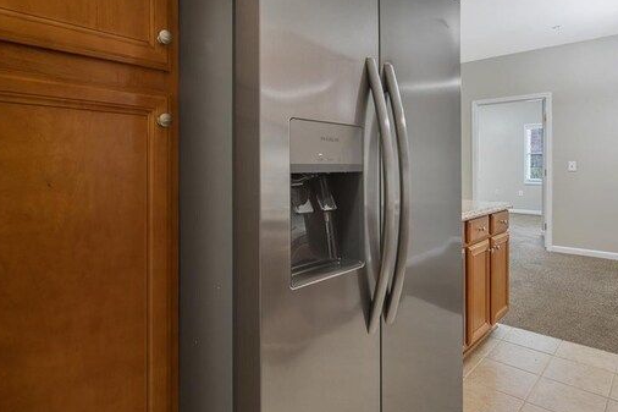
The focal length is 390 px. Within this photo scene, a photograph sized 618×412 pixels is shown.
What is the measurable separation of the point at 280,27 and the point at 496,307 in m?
2.30

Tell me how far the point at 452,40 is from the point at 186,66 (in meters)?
0.92

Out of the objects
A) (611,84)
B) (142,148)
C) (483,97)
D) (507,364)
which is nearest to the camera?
(142,148)

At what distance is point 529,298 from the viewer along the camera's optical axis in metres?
3.38

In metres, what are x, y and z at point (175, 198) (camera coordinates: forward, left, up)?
(0.98, 0.33, 0.02)

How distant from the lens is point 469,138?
569 centimetres

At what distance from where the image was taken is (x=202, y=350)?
96cm

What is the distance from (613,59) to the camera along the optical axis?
439 cm

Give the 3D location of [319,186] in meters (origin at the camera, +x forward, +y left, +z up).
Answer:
(1.05, -0.03, 0.05)

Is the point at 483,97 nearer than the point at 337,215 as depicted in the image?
No

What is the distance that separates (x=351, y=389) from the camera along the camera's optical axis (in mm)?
1029

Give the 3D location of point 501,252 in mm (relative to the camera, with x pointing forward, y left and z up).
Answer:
(2467, -1215, -290)

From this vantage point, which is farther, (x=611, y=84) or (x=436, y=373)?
(x=611, y=84)

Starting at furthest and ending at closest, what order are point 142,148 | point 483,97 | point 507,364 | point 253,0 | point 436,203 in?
point 483,97, point 507,364, point 436,203, point 142,148, point 253,0

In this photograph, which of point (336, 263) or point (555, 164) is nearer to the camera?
point (336, 263)

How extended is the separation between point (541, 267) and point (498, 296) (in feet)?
7.58

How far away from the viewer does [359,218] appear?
103 centimetres

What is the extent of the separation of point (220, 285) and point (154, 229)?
0.71 ft

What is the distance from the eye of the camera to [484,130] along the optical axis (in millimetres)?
9409

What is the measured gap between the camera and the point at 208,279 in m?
0.93

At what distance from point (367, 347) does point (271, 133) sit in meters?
0.63

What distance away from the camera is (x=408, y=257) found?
1.16 metres

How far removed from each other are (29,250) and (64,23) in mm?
452
